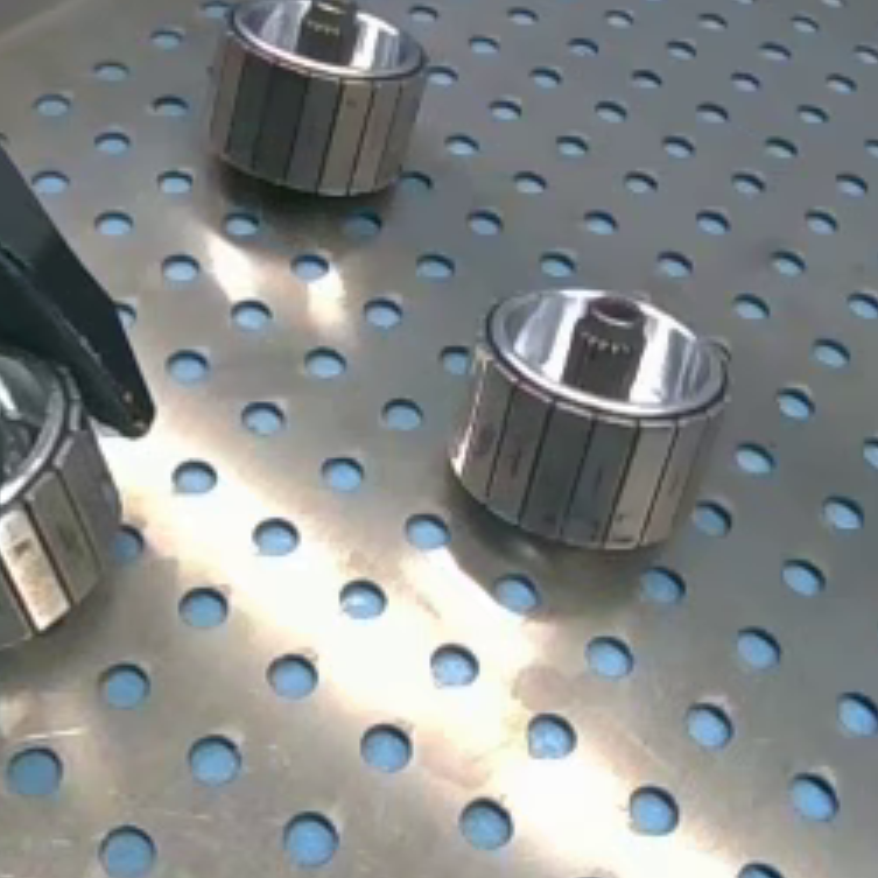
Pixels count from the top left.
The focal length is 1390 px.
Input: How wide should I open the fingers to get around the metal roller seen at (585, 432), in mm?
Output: roughly 34 millimetres
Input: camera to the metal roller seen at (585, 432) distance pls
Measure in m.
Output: It's about 0.188 metres away.
